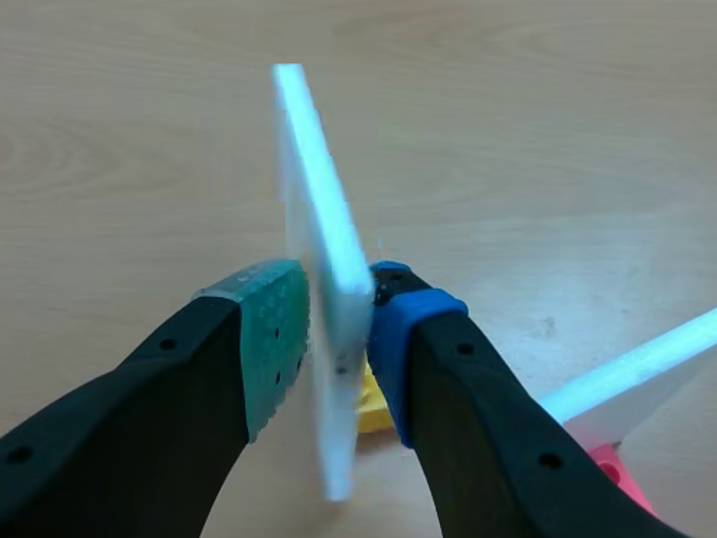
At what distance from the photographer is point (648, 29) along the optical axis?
0.276 m

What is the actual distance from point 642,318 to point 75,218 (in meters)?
0.235

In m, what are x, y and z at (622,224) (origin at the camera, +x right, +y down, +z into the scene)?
(0.106, -0.018, 0.220)

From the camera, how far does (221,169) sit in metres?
0.255

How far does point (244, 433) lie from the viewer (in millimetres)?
104

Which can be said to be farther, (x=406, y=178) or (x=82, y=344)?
(x=406, y=178)

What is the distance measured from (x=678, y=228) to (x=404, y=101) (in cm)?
13.2

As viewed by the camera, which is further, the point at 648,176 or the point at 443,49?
the point at 443,49

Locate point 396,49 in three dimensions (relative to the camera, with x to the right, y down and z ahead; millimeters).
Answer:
(19, -111, 285)

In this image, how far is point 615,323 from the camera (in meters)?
0.200

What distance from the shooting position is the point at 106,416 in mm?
68

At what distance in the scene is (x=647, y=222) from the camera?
0.220 m

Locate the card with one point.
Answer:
[318,271]

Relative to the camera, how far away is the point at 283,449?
0.626 feet

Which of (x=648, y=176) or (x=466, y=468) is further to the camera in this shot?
(x=648, y=176)

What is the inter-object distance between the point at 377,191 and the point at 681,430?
145 mm

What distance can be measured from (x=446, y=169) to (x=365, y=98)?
0.058 metres

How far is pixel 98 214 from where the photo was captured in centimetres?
24.9
